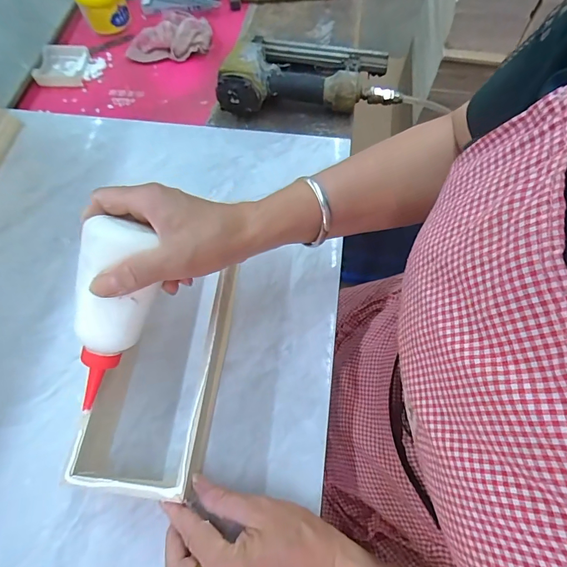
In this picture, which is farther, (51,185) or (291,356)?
(51,185)

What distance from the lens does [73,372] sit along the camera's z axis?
15.27 inches

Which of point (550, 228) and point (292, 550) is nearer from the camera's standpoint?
point (550, 228)

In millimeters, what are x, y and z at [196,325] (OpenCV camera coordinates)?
(-93, 45, 403)

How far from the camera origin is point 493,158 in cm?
19.6

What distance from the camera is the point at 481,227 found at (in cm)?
17.9

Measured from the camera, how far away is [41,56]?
0.62 metres

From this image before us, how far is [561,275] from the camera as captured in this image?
0.463 feet

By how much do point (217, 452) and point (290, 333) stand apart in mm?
135

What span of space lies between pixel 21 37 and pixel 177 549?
0.82m

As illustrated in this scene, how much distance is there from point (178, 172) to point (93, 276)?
0.27 metres

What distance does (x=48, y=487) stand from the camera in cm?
34.0

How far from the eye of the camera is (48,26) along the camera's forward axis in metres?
0.67

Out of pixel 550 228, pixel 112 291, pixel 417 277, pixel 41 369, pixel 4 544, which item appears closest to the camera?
pixel 550 228

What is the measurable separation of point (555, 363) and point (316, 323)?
0.27m

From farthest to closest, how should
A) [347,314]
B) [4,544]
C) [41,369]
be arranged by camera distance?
[347,314] > [41,369] > [4,544]

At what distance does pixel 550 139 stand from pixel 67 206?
0.50 meters

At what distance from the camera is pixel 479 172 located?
8.00 inches

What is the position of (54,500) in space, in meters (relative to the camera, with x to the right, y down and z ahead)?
(-0.204, 0.193, 0.336)

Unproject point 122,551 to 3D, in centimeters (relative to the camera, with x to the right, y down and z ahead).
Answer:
(-13.8, 22.9, 32.2)

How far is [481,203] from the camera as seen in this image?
0.19 meters

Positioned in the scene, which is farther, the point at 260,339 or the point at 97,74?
the point at 97,74

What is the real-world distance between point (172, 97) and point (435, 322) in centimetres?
55.6
